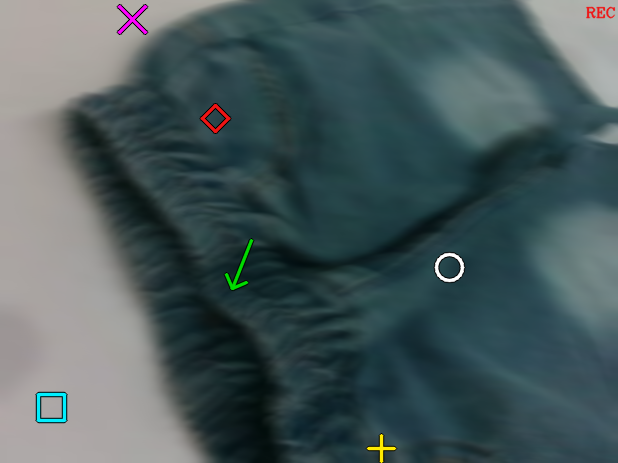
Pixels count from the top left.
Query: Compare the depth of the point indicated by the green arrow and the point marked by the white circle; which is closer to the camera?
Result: the point indicated by the green arrow
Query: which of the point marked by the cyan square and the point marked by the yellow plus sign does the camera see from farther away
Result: the point marked by the yellow plus sign
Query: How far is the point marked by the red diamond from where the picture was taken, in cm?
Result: 30.6 centimeters
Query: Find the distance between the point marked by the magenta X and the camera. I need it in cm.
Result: 31.9 centimeters
